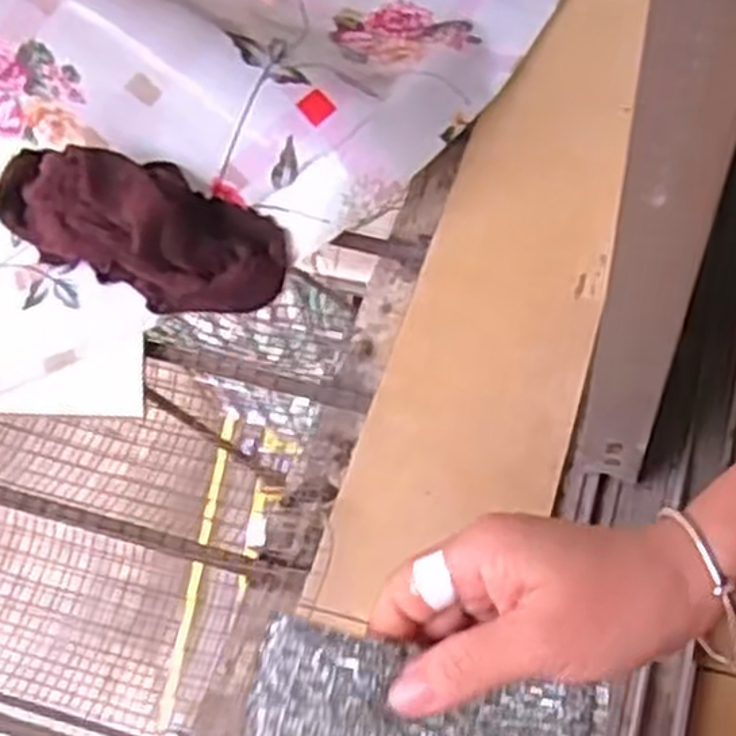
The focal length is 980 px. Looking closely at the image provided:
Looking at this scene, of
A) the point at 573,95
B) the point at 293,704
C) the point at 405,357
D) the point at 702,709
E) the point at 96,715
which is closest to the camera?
the point at 293,704

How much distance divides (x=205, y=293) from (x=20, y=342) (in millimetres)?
115

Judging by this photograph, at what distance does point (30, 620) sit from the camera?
0.562 metres

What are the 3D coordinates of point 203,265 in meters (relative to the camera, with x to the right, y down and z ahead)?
(-0.098, -0.063, 0.609)

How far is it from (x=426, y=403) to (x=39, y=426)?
0.235 m

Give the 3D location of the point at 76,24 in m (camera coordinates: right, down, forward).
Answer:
(-0.168, -0.201, 0.591)

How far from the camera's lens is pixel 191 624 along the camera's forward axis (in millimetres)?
546

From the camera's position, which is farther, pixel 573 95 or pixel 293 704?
pixel 573 95

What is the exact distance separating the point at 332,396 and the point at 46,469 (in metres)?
0.171

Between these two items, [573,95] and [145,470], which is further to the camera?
[573,95]

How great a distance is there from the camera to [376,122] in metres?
0.602

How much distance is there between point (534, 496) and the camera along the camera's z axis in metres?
0.526

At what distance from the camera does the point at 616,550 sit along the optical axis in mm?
343

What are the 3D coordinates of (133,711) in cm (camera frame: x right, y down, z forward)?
(-11.8, 17.6, 52.9)

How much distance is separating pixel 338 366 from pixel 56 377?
0.541 feet

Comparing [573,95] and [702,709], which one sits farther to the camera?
[573,95]

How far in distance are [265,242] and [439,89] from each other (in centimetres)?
15.2

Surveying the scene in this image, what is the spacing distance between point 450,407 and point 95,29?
0.998 feet

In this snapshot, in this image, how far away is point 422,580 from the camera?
35.7cm

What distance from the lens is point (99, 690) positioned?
0.536 metres

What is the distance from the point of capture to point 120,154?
630mm

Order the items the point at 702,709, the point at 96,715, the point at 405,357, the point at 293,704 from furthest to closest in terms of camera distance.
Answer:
1. the point at 405,357
2. the point at 96,715
3. the point at 702,709
4. the point at 293,704

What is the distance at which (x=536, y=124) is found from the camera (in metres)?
0.655
